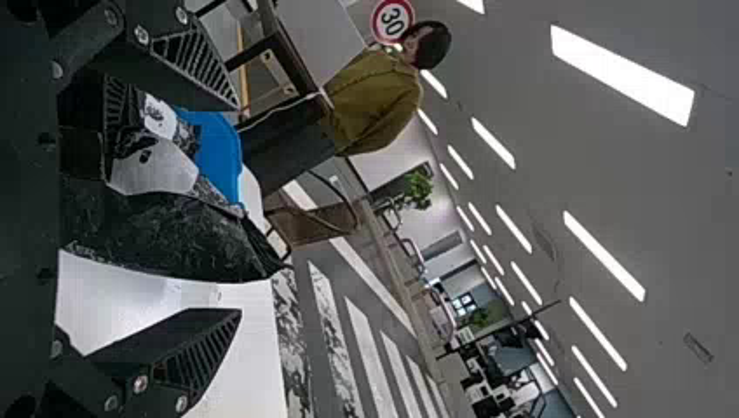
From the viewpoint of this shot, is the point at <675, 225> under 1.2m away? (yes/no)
No.
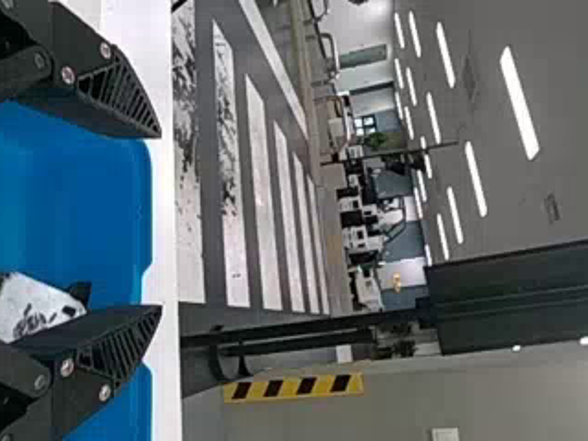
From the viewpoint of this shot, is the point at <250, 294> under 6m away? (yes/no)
Yes.
